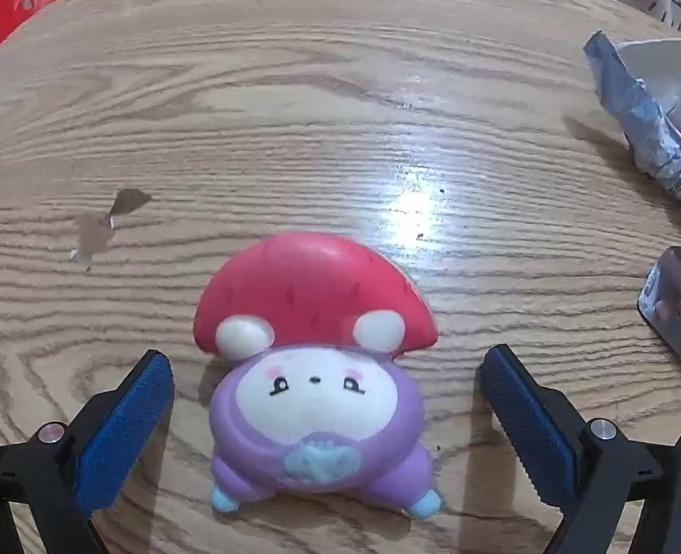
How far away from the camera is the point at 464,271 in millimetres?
134

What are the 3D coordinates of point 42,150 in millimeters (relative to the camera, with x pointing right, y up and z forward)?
(-170, 68, 161)

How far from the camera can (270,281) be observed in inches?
3.47

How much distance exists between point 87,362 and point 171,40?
0.641 ft

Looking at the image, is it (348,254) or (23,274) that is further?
(23,274)

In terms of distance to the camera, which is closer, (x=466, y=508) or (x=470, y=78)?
(x=466, y=508)

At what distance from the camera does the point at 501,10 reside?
0.202 metres

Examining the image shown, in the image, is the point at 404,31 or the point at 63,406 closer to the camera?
the point at 63,406

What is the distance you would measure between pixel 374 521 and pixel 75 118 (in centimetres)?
24.2

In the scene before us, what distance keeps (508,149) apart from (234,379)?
0.146 meters

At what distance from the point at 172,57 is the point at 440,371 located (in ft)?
0.709

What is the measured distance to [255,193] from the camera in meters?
0.146

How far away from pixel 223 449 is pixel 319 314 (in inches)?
1.66

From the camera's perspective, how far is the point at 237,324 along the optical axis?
90mm

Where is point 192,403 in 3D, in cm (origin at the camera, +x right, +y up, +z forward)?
(-4.9, -4.3, 11.7)

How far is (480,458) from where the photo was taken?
110 millimetres

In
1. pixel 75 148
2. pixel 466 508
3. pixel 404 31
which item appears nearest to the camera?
pixel 466 508

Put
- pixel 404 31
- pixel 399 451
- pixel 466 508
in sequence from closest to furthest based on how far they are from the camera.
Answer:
pixel 399 451, pixel 466 508, pixel 404 31

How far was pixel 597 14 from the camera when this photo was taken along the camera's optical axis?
0.216 m

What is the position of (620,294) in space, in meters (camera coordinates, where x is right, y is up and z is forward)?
(0.117, -0.010, 0.129)

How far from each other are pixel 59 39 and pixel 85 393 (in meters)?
0.292

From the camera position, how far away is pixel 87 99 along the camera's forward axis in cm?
17.4

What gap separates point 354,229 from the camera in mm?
140
